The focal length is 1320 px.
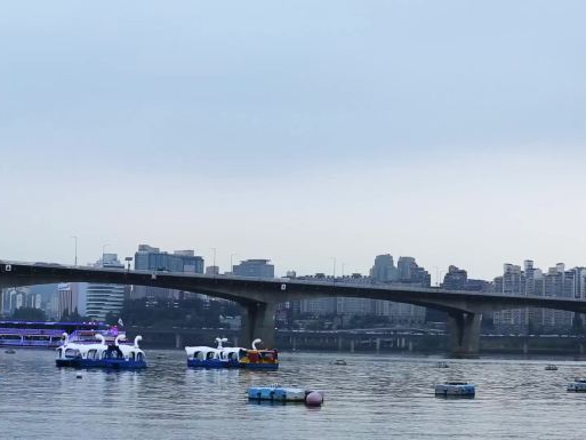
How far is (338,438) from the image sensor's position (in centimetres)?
6534

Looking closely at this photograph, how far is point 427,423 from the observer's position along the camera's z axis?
74334 millimetres

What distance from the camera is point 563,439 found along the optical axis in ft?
220

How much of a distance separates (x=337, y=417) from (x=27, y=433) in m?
20.3

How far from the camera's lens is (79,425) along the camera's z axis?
223ft

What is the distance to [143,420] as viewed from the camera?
7203 centimetres

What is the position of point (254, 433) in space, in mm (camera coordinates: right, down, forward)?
(-1948, 10725, 66255)

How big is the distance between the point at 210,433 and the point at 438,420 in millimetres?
16867

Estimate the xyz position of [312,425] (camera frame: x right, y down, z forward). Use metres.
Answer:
(1.05, 11.15, 71.50)

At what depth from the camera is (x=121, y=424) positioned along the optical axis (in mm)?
68991

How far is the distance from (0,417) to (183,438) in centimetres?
1326

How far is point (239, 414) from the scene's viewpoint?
77.6 metres

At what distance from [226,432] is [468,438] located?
481 inches

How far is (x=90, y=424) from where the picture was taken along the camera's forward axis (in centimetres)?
6865

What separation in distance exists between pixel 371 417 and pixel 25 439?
23.7 metres

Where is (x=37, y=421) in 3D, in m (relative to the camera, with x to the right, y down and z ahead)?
(-13.50, 10.62, 69.98)

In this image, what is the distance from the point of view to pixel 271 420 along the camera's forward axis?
7411 centimetres

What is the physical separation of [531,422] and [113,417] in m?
24.4
